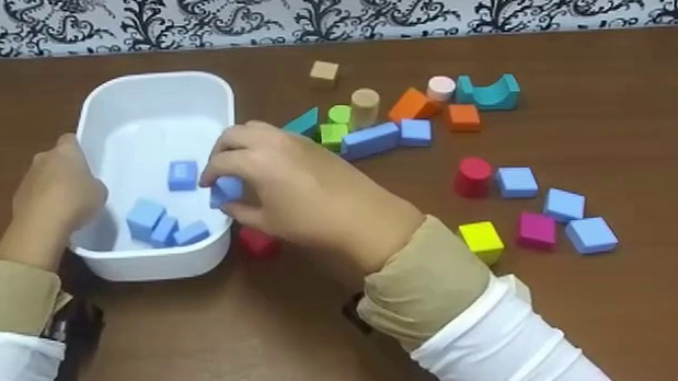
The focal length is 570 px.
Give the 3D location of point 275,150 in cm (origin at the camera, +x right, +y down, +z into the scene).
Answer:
(-4.7, -2.9, 41.9)

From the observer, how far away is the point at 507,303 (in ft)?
1.31

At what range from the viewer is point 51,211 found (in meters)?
0.44

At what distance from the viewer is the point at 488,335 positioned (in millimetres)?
388

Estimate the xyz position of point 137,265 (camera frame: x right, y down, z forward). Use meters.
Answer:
(-0.179, 0.068, 0.489)

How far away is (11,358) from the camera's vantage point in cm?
37.7

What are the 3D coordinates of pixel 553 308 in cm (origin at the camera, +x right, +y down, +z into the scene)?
(18.3, 10.3, 55.0)

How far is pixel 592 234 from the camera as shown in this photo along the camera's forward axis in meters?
0.58

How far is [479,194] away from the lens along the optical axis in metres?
0.63

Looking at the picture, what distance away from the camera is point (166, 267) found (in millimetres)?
499

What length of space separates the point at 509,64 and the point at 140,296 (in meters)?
0.54

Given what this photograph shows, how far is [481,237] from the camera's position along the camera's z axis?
0.55 m

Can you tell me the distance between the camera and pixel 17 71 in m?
0.75

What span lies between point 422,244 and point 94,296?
0.30 meters
